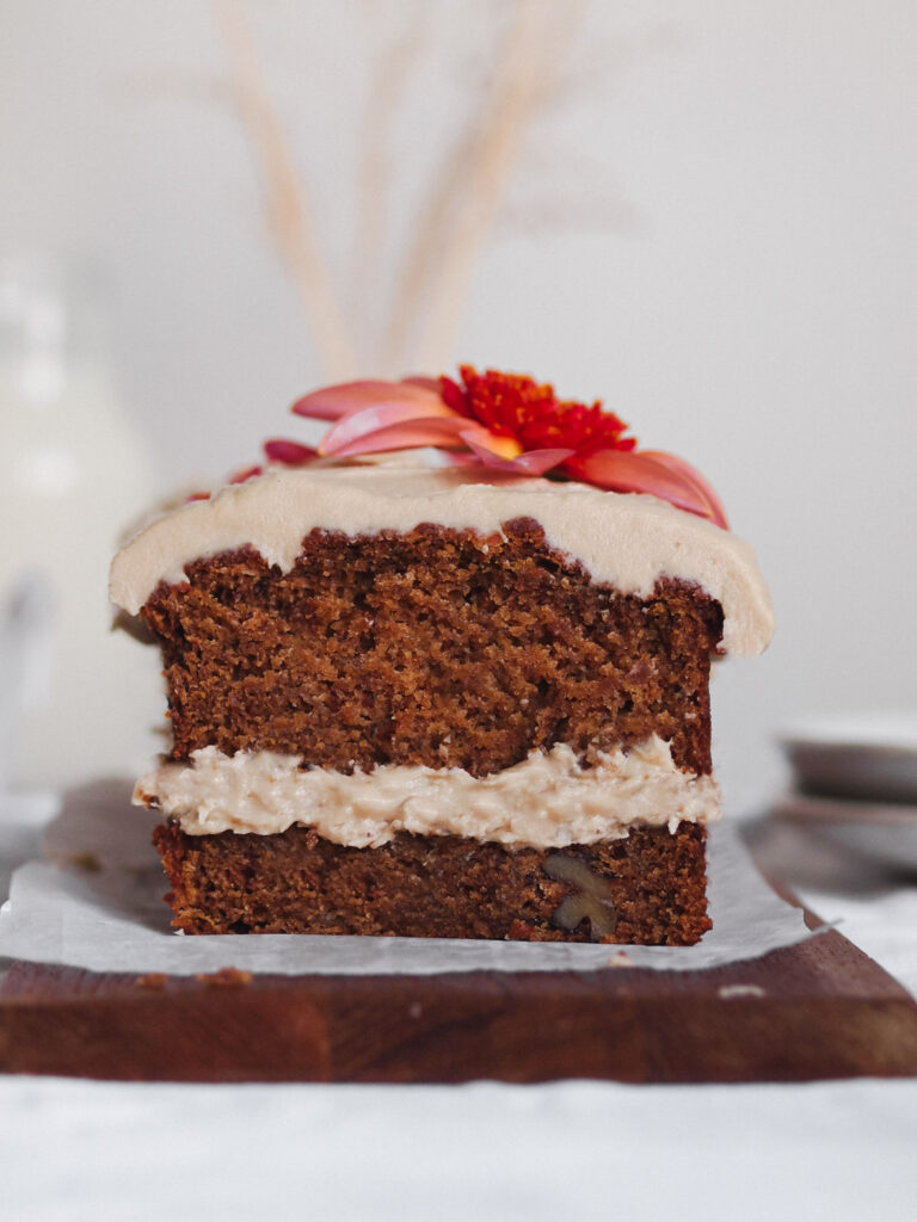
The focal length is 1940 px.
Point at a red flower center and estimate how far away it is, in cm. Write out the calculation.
Pixel: (533, 412)
Edge pixels: (441, 383), (635, 444)
Size in the image = sqrt((635 - 441)^2 + (444 - 383)^2) = 203 px
Real size ≈ 3.9 cm
Depth = focal length * real size / size in the image = 1940 * 3.9 / 203 = 37.3 cm
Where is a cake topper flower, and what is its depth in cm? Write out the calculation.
Pixel: (497, 436)
Edge pixels: (295, 402), (713, 491)
Size in the image = sqrt((713 - 295)^2 + (491 - 402)^2) = 427 px
Real size ≈ 8.1 cm
Depth = focal length * real size / size in the image = 1940 * 8.1 / 427 = 36.8 cm
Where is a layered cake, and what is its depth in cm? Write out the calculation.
Pixel: (444, 672)
Edge pixels: (141, 779), (767, 599)
Size in the image = sqrt((767 - 141)^2 + (779 - 599)^2) = 651 px
Real size ≈ 11.7 cm
Depth = focal length * real size / size in the image = 1940 * 11.7 / 651 = 34.9 cm
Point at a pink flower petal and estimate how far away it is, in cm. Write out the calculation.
Pixel: (645, 479)
Edge pixels: (567, 461), (724, 517)
Size in the image = sqrt((724 - 567)^2 + (517 - 461)^2) = 167 px
Real size ≈ 3.1 cm
Depth = focal length * real size / size in the image = 1940 * 3.1 / 167 = 36.0 cm
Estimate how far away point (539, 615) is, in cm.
34.4
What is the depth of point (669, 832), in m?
0.346
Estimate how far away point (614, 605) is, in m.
0.343
